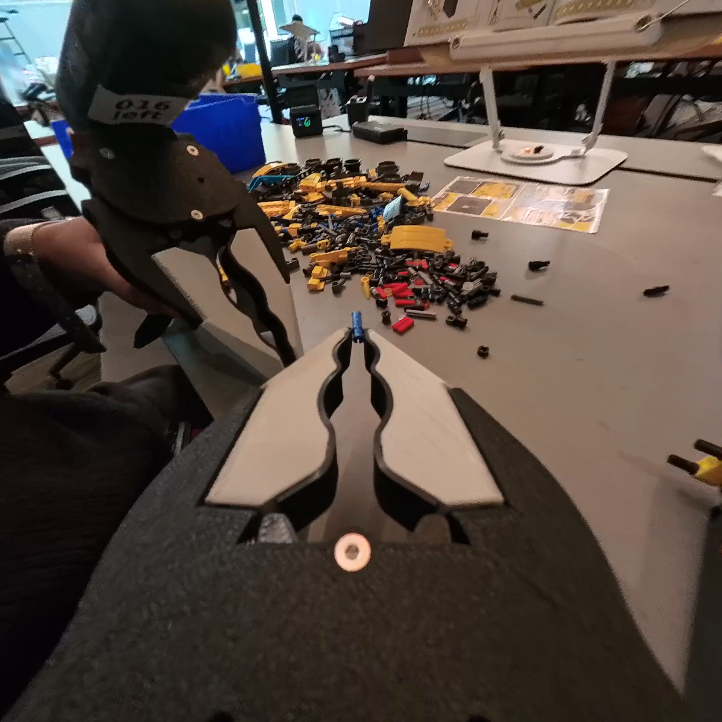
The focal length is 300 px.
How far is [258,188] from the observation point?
0.488 m

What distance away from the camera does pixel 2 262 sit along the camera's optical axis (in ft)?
0.674

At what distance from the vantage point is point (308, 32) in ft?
8.590

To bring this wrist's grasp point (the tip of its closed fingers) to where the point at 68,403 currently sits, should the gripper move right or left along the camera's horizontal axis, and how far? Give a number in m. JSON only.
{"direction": "left", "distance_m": 0.251}

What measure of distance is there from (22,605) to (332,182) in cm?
48.9

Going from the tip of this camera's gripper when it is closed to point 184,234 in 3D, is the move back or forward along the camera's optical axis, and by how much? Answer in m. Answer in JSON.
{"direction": "forward", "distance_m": 0.020}

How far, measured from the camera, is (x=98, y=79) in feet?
0.397

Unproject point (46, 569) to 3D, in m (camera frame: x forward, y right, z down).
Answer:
(0.142, -0.148, 0.098)

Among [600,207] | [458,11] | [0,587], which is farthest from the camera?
[458,11]

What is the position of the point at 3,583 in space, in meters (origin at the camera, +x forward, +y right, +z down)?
(0.129, -0.152, 0.095)

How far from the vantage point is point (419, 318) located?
0.239 meters

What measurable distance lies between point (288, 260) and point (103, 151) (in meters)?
0.168

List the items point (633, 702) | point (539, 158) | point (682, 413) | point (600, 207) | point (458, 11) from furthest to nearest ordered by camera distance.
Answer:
1. point (539, 158)
2. point (458, 11)
3. point (600, 207)
4. point (682, 413)
5. point (633, 702)

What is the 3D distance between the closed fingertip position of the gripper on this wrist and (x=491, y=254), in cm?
21.0

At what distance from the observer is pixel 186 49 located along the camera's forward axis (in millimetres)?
113

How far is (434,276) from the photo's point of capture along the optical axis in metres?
0.268

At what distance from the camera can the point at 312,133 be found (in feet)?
2.444

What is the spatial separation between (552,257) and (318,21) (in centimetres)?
704.6

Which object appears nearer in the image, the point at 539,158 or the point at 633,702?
the point at 633,702

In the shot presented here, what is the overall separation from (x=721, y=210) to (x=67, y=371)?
1958mm

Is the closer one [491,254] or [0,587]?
[0,587]

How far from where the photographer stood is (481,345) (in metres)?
0.206

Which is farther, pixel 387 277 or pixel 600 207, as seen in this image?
pixel 600 207

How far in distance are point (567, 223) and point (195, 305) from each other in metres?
0.367

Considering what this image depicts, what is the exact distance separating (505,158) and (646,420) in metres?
0.469

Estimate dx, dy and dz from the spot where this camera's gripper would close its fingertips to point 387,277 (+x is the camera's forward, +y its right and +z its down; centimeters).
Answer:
(11.6, 2.4, -5.9)

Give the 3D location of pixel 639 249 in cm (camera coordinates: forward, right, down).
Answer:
(27.6, 25.5, -10.1)
